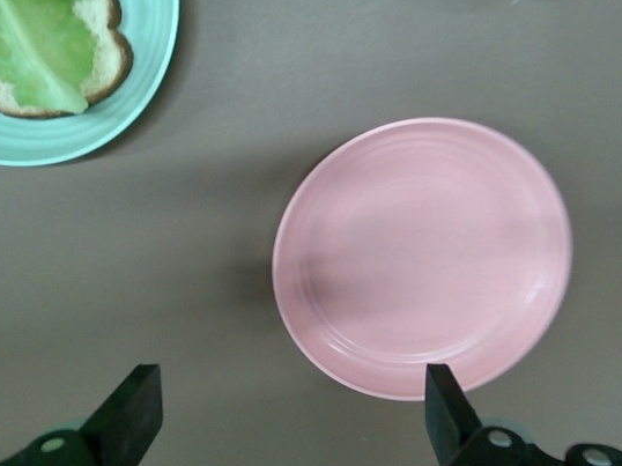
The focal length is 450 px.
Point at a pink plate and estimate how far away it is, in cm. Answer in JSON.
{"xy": [423, 251], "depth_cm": 31.6}
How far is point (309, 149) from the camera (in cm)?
30.0
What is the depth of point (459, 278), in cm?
32.1
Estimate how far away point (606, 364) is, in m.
0.348
